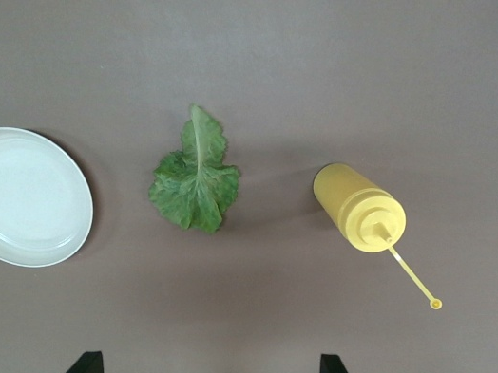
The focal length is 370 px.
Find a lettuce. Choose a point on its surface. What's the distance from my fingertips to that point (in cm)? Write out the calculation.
Where the fingertips would meet: at (215, 363), depth ≈ 16.4 cm
Lettuce: at (198, 183), depth ≈ 50.3 cm
Ahead = object depth − fingertip depth = 50.3 − 16.4 = 33.9 cm
Right of the fingertips ≈ -4.6 cm
Down from the fingertips ≈ -12.2 cm
Total distance = √(ahead² + right² + down²) = √(33.9² + (-4.6)² + (-12.2)²) = 36.3 cm
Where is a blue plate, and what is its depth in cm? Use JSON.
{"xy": [17, 195], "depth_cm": 51.9}
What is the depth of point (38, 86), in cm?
47.4
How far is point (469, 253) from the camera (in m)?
0.562
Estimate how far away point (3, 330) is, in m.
0.604
